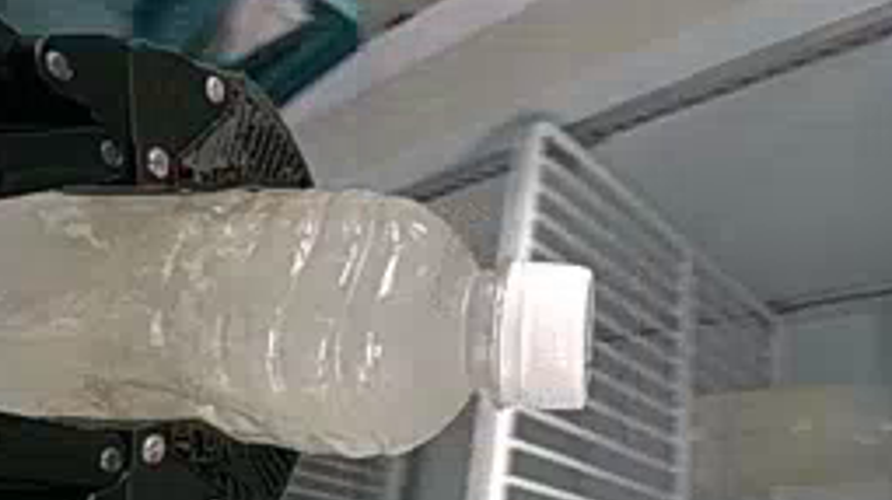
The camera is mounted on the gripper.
Input: If a sheet slid horizontally across the camera's lens and covered the bottle near (288,312) before the smooth white cap near (547,312), which side did it come in from, left or right? Return JSON.
Output: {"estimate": "left"}
Input: Should the camera swing left or right to bring the bottle near (288,312) toward the centre of the view? Return JSON.
Output: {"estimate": "left"}
